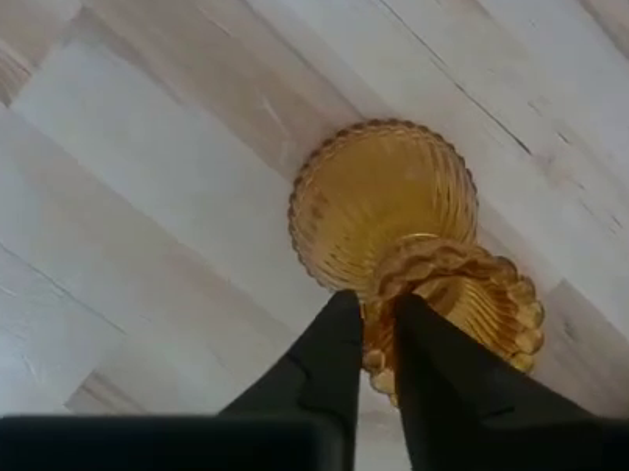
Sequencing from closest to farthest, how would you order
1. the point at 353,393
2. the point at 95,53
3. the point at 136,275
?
the point at 353,393 < the point at 95,53 < the point at 136,275

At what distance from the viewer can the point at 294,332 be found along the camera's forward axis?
19.1 cm

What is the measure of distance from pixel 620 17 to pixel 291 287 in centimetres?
14.3

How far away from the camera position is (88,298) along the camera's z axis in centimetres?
18.7

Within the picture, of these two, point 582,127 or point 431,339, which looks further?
point 582,127

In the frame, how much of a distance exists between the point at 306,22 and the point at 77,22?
0.072m

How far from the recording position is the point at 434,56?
6.51 inches

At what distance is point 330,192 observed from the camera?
6.72 inches

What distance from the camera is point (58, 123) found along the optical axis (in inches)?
6.66

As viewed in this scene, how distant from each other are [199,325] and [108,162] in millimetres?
66

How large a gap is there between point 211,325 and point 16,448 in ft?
0.512

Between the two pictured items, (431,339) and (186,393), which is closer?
(431,339)

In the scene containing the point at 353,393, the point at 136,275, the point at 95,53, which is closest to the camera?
the point at 353,393

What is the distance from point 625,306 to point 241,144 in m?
0.155

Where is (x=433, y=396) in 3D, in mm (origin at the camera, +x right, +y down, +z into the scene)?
(17, 23, 73)

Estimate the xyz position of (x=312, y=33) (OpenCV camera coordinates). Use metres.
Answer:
(0.000, -0.065, 0.163)

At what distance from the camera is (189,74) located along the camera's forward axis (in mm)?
166

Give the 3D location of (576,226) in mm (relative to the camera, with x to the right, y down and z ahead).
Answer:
(95, -3, 182)

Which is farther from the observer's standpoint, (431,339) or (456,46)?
(456,46)

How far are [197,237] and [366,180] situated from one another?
0.205 ft

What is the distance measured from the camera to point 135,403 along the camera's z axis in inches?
7.82

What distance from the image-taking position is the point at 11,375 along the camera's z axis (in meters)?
0.195

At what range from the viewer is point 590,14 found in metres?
0.162
